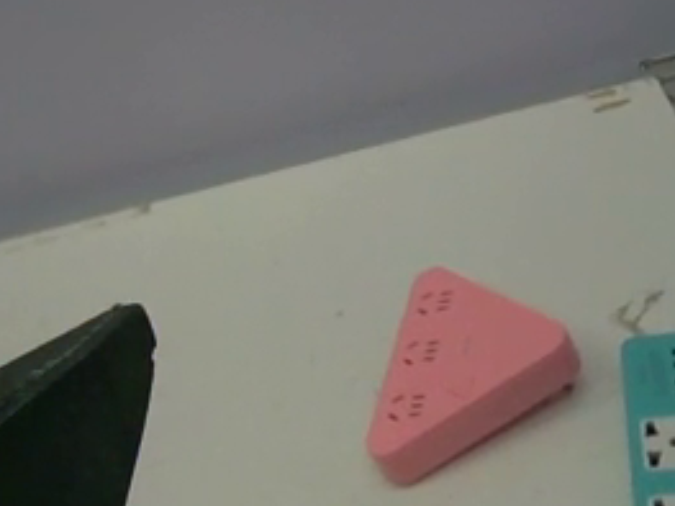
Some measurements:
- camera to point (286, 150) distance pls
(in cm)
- approximately 88.3 cm
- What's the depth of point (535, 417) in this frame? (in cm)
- approximately 60.6 cm
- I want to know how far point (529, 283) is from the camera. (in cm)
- approximately 68.7 cm
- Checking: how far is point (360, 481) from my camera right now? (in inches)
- approximately 24.0 in
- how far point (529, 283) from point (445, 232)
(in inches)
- approximately 3.5 in
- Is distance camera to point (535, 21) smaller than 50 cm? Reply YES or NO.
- NO
